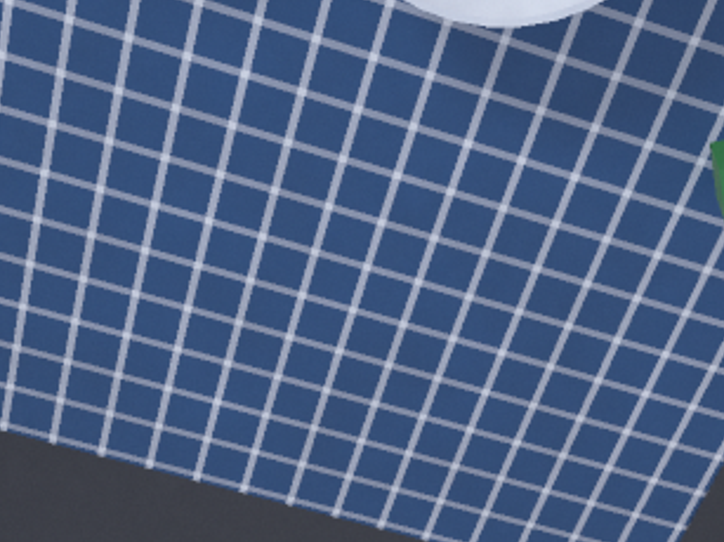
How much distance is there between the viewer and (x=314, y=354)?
52.4 cm

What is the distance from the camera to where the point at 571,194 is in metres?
0.470

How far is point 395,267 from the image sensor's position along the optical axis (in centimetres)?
49.7

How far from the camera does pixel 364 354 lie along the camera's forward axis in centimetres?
52.1

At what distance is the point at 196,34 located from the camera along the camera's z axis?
454 millimetres

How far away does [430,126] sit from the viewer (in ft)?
1.516

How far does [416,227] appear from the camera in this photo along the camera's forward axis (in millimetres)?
486

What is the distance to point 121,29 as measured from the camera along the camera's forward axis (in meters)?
0.457
